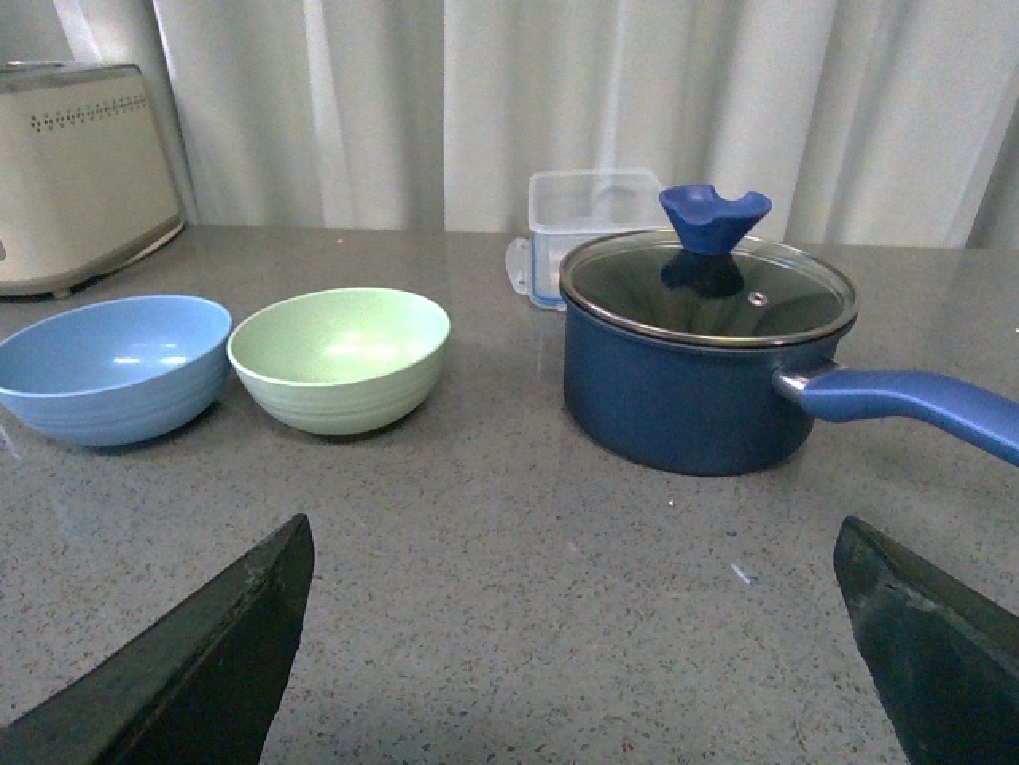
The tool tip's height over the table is 6 in.
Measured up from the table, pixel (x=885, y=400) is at 3 in.
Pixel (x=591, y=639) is 0 in above the table.
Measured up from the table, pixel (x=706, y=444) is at 1 in.
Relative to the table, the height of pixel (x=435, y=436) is 0 in.
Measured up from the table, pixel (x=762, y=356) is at 3 in.
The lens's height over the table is 9 in.
